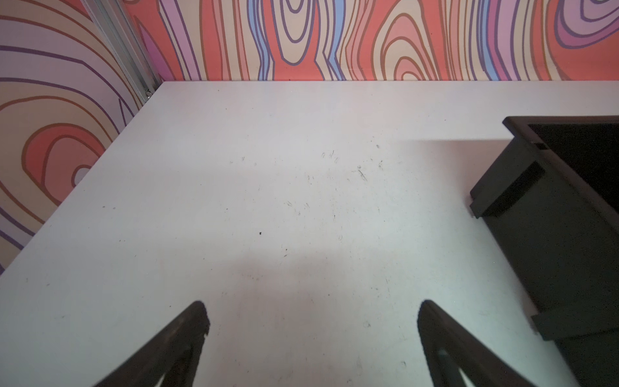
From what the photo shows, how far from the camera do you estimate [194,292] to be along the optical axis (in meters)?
0.17

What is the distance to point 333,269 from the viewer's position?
0.585ft

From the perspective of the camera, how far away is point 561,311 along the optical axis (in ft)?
0.43

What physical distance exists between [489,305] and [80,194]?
15.11 inches

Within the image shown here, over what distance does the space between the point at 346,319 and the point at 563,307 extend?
0.434 ft

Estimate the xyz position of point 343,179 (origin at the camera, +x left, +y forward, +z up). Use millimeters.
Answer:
(-38, 237, 15)

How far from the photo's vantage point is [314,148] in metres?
0.27

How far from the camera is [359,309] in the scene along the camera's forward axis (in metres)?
0.16

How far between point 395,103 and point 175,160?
309mm

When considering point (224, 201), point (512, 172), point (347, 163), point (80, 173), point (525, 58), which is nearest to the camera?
point (512, 172)

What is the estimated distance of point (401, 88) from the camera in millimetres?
354

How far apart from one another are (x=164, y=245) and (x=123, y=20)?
36.5 cm

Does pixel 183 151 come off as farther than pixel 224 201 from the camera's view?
Yes

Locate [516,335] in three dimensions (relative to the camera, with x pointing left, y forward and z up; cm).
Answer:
(-14.3, 14.9, -9.1)

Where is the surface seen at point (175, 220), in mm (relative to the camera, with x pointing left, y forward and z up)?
(126, 208, -24)

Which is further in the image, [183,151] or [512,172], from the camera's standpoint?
[183,151]

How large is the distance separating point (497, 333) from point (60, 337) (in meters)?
0.30

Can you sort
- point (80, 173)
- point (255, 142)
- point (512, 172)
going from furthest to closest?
point (80, 173) > point (255, 142) > point (512, 172)

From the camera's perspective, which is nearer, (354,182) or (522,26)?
(354,182)

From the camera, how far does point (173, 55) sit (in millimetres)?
379

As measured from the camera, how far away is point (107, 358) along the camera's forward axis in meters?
0.15

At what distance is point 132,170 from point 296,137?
191 mm

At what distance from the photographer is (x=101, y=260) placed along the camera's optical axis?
18.6 cm
